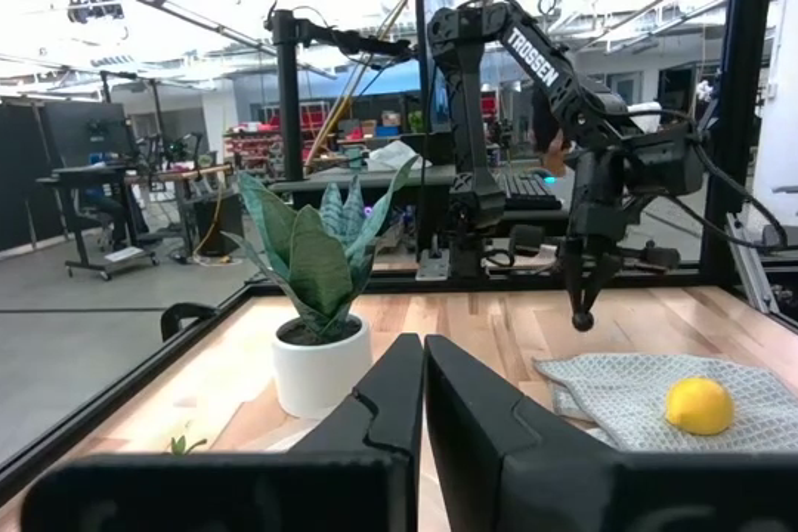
In the wrist camera view, aligning the jaws with the lemon @ (x=701, y=408) takes a move of 230 mm right and 161 mm down.
Aligning the TCP with the potted plant @ (x=316, y=241) requires a shift to the left.
Depth-wise, along the approach, the potted plant @ (x=316, y=241) lies in front of the fingers by 277 mm.
The axial distance from the jaws to the lemon @ (x=701, y=408) is 201 mm.
